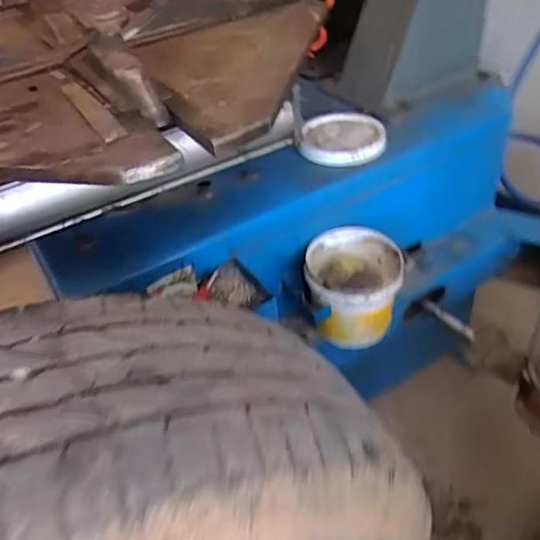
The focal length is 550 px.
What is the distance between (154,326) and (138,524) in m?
0.142

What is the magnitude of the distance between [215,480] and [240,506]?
0.80 inches

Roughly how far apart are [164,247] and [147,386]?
1.090 feet

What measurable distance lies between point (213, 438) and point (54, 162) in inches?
9.85

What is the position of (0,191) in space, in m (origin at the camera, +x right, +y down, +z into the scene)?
(-0.257, -0.075, 0.521)

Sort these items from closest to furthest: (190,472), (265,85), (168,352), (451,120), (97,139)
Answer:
(190,472)
(168,352)
(97,139)
(265,85)
(451,120)

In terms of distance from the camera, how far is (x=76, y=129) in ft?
1.514

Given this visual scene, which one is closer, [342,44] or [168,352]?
[168,352]

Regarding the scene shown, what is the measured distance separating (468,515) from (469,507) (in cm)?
1.3

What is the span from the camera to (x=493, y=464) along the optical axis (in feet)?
2.997

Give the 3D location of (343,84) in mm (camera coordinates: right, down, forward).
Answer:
(129, -325, 957)

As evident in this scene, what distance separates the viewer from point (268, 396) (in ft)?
1.172

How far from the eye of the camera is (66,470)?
0.883ft

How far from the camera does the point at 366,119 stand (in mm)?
823

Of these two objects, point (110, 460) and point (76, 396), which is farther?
point (76, 396)

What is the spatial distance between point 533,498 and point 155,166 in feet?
2.646

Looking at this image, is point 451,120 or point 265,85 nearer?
point 265,85

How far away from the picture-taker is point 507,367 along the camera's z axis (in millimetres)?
738

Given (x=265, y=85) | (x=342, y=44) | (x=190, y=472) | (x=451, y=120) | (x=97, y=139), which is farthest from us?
(x=342, y=44)

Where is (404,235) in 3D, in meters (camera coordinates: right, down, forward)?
(0.207, -0.053, 0.841)

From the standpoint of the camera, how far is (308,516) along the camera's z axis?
1.042 feet

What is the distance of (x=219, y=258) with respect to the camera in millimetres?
658

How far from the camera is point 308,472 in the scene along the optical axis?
0.329m
